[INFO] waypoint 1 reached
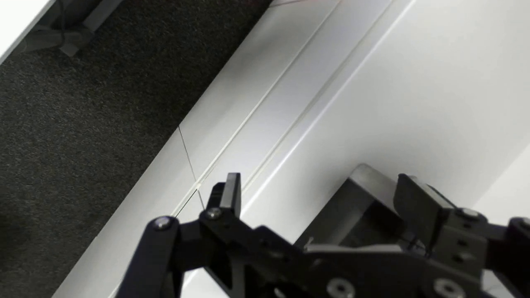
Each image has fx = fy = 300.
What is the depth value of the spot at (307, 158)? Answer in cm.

48 cm

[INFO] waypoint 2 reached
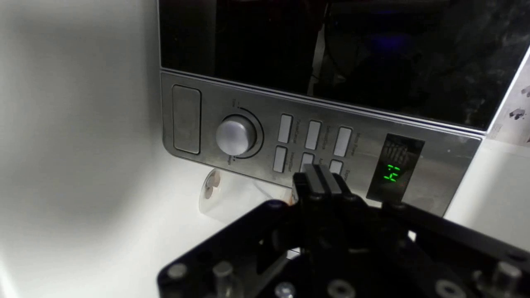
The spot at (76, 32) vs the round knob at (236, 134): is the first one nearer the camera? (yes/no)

yes

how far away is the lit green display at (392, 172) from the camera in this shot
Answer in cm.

21 cm

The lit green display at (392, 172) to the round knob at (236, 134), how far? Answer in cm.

12 cm

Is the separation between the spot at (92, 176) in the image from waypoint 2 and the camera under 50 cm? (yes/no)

yes

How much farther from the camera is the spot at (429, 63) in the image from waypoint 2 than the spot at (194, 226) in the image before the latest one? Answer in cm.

7 cm

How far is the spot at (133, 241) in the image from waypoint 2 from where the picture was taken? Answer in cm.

30 cm

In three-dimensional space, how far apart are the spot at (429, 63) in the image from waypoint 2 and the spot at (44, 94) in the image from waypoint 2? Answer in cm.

23 cm

